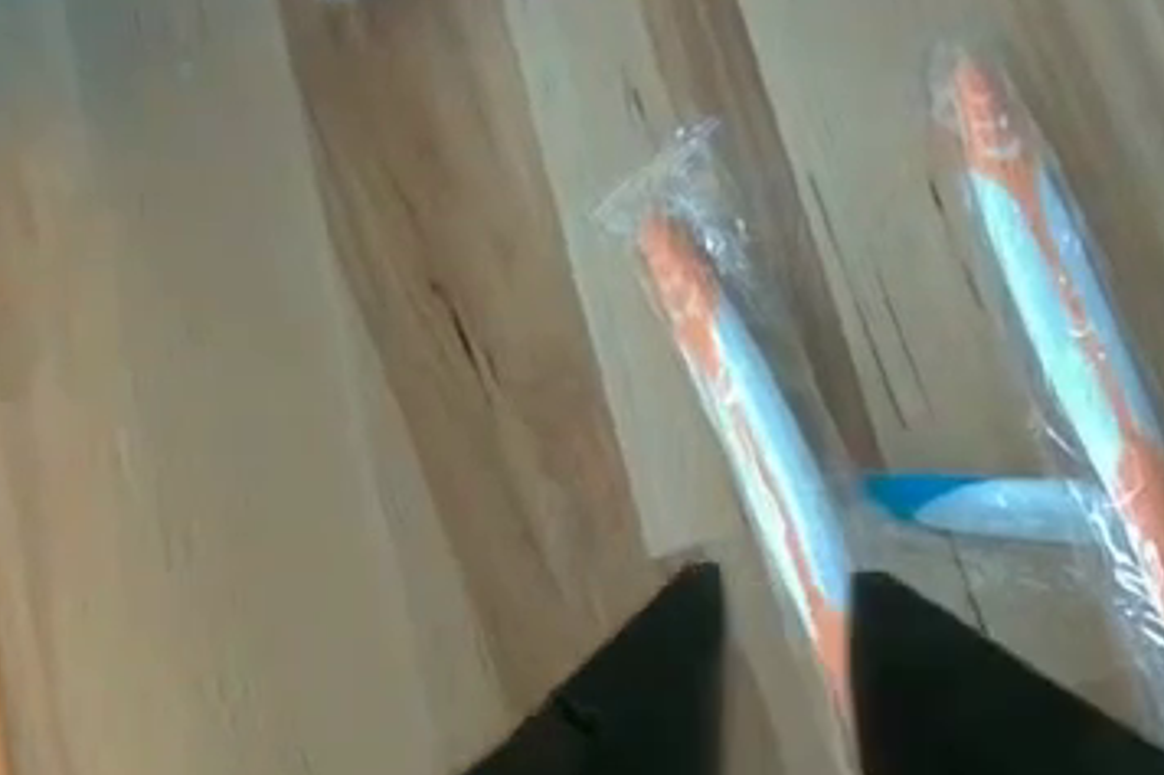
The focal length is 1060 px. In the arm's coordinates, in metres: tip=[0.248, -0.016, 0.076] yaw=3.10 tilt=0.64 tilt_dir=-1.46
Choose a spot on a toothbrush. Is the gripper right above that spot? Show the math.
Toothbrush: pixel (1031, 223)
Spot straight below the gripper: (812, 685)
Offset right in the image ≈ 0.042 m
Offset up in the image ≈ 0.080 m
Image right, in the arm's axes = (cos(yaw), sin(yaw)) = (cos(3.10), sin(3.10)) = (-0.999, 0.042)
Image up, in the arm's axes = (-sin(yaw), cos(yaw)) = (-0.042, -0.999)
Move = offset right * image right + offset up * image up = 0.042 * (-0.999, 0.042) + 0.080 * (-0.042, -0.999) = (-0.045, -0.078) m
Goal = tip + move = (0.248, -0.016) + (-0.045, -0.078) = (0.203, -0.094) m
Distance to move = sqrt((-0.045)^2 + (-0.078)^2) = 0.090 m
Lined up (within 0.02 m)? 0.090 >= 0.02, so no
